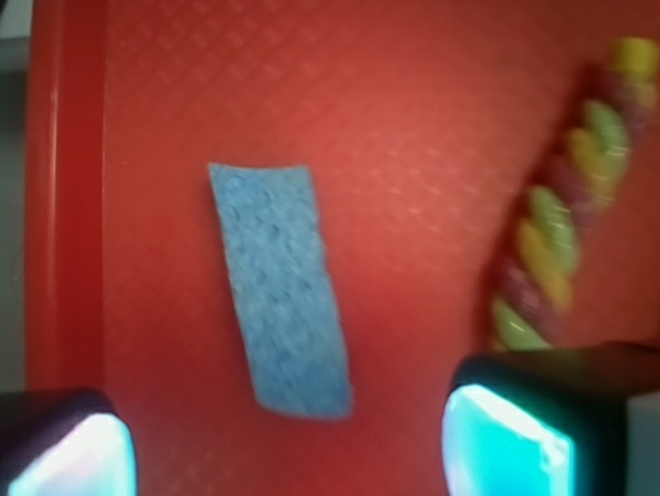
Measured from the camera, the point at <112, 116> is 12.3 cm away.
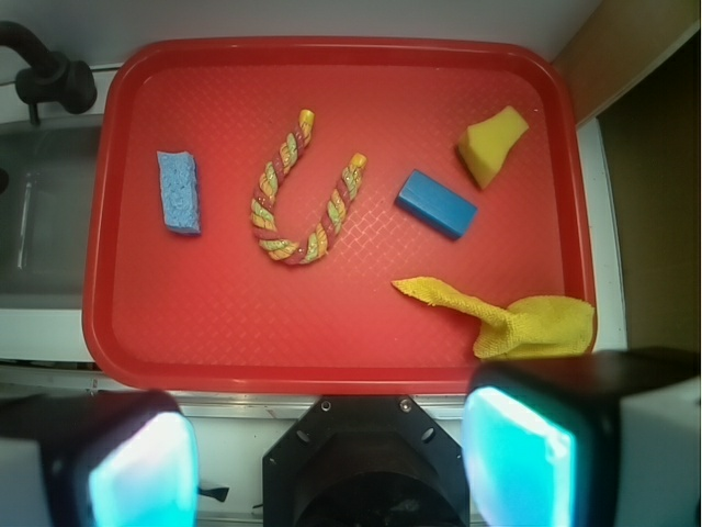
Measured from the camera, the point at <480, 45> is 30.9 cm away.
